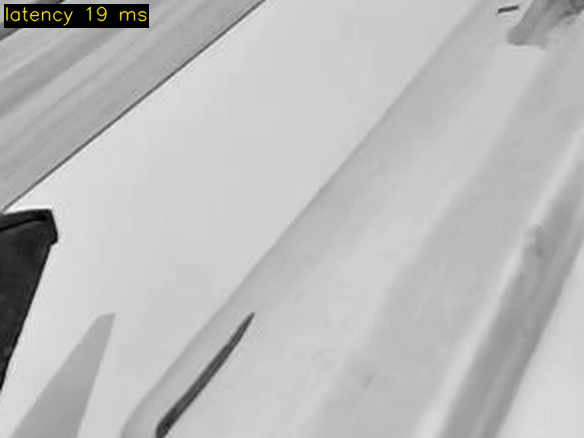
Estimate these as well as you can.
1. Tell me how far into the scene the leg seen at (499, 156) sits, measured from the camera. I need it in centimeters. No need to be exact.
It's roughly 9 cm from the lens.
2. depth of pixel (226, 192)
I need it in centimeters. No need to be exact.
Maybe 14 cm.
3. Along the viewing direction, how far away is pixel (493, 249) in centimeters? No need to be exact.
I'd say 8 cm.
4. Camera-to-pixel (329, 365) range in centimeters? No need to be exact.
7 cm.
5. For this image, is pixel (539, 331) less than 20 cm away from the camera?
Yes.
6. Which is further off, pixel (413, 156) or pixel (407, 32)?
Pixel (407, 32) is deeper.
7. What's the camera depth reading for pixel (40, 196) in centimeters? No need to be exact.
About 16 cm from the camera.
